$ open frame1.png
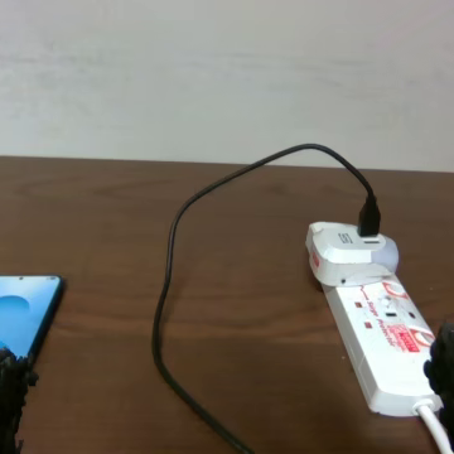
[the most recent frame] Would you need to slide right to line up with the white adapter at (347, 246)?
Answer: yes
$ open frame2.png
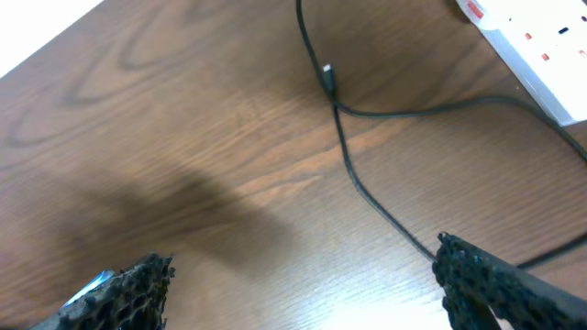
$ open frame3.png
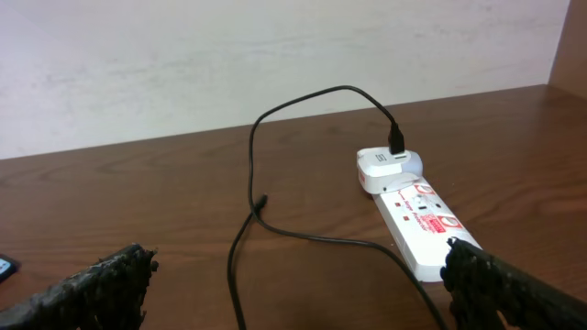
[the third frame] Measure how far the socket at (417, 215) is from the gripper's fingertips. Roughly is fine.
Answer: Distance is 23 centimetres.
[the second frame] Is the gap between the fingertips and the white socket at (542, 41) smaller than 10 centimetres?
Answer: no
